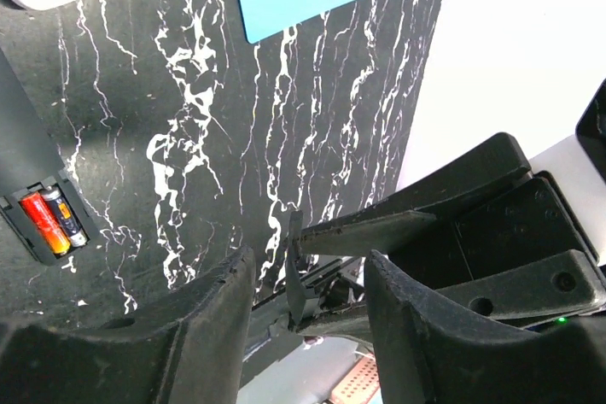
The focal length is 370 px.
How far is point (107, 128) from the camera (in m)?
0.23
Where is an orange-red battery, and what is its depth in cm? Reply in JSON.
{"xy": [32, 202], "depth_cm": 20.5}
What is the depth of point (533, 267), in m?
0.15
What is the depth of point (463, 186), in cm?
17.7
